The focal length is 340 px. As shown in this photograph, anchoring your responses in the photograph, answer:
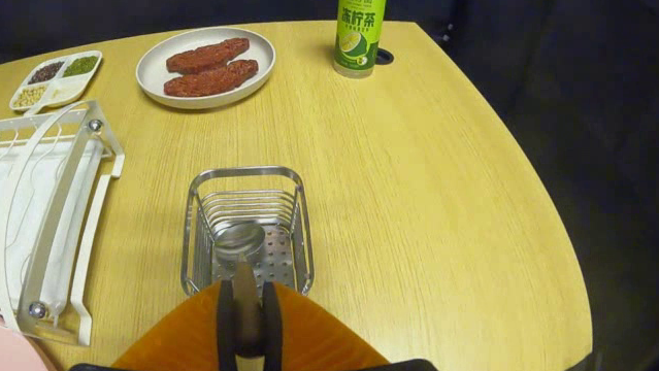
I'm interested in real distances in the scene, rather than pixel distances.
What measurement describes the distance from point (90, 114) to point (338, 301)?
29.9 cm

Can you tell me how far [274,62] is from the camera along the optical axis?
408mm

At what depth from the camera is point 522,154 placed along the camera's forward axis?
15.08 inches

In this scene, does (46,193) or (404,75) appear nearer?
(46,193)

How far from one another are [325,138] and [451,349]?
273 mm

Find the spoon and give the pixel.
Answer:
[243, 283]

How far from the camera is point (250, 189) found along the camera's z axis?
30.9 cm

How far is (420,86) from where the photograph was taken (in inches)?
17.59

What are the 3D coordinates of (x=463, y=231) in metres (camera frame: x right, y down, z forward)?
(0.131, 0.052, 0.307)

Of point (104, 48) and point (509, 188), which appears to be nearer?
point (509, 188)

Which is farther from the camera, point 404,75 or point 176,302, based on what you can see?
point 404,75

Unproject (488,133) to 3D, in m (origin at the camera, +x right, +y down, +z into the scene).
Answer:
(0.209, -0.069, 0.399)

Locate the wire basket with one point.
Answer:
[249, 223]

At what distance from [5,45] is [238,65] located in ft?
2.000

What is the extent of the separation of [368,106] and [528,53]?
0.530 metres

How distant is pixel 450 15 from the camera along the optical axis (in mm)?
748

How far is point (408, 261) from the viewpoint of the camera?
0.284 metres

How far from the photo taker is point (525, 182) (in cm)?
35.3

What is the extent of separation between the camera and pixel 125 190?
0.967ft
